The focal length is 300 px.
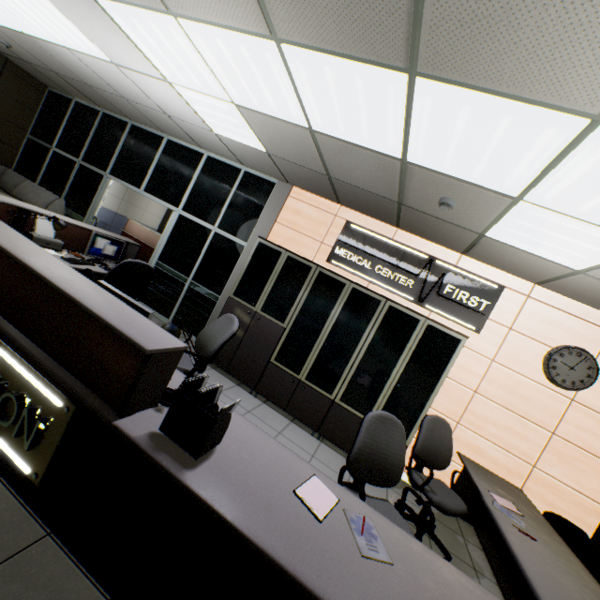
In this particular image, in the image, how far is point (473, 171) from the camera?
2408 mm

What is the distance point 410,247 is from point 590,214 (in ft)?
7.82

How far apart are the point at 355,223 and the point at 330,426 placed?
3114mm

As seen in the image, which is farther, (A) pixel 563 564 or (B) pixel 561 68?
(A) pixel 563 564

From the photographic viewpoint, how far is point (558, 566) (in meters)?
2.40

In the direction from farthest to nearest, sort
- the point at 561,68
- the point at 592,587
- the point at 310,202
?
the point at 310,202, the point at 592,587, the point at 561,68

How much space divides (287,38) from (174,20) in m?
1.14

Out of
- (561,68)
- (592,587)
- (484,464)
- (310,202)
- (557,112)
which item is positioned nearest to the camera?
(561,68)

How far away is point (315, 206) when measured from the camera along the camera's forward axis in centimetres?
509

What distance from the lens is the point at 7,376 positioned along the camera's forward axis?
1885mm

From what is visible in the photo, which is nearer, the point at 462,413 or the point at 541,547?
the point at 541,547

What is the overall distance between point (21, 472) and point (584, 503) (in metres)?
5.79

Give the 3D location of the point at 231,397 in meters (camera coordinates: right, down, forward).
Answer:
(-0.96, 1.36, 4.16)

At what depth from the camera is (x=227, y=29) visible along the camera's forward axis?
2256 mm

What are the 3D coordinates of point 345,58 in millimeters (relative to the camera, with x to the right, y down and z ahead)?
(299, -1585, 1970)

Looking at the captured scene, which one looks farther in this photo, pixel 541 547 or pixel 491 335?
pixel 491 335

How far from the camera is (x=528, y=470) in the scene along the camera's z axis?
395 centimetres

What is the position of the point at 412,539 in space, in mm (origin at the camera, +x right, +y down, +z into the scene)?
(692, 1467, 1837)

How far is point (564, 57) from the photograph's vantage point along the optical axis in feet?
4.39

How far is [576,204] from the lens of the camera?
2203 millimetres

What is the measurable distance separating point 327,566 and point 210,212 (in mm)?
5517

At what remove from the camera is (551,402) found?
12.9ft

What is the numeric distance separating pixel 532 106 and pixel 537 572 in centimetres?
311
